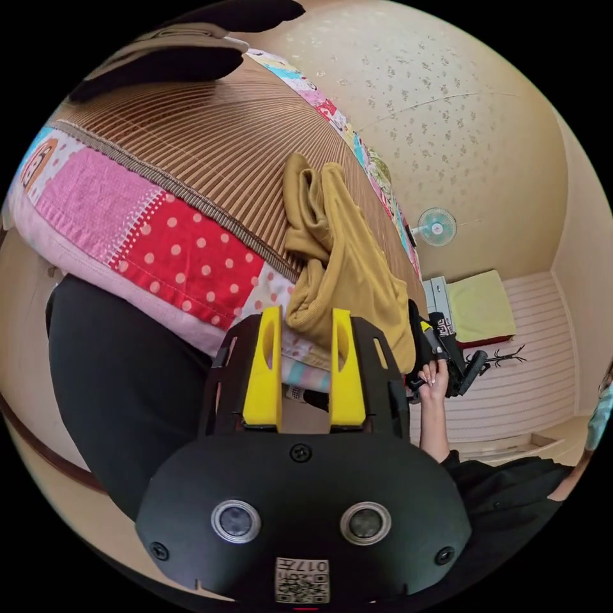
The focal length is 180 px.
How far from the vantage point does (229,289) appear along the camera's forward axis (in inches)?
6.99

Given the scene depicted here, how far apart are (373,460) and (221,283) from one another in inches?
7.29

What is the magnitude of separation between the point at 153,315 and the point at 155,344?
0.087 feet

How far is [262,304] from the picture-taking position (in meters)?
0.21

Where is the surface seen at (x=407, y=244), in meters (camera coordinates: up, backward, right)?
(0.659, -1.498, 0.938)

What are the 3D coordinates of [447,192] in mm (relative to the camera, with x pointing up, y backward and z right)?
(1392, -1408, 1583)

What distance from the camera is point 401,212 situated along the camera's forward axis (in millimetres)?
1736

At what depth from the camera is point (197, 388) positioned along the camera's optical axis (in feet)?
0.48

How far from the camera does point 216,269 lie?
0.540ft

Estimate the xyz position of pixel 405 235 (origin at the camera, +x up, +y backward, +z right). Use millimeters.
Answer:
(793, -1565, 971)

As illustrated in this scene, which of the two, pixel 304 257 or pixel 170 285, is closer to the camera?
pixel 170 285

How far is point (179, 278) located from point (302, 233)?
157mm

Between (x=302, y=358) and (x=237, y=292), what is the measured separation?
0.15 metres

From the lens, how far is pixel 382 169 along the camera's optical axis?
1.23m

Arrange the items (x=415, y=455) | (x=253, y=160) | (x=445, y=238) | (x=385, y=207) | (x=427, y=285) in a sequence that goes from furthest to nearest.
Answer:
(x=427, y=285)
(x=445, y=238)
(x=385, y=207)
(x=253, y=160)
(x=415, y=455)

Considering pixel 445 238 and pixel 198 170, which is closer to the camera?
pixel 198 170

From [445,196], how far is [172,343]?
257.2 centimetres

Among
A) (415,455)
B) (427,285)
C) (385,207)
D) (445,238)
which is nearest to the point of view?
(415,455)

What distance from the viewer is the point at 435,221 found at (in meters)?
1.53

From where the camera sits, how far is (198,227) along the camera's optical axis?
5.71 inches

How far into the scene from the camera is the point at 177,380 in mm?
131

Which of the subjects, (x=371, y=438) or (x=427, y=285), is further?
(x=427, y=285)

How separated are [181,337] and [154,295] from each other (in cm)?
5.2
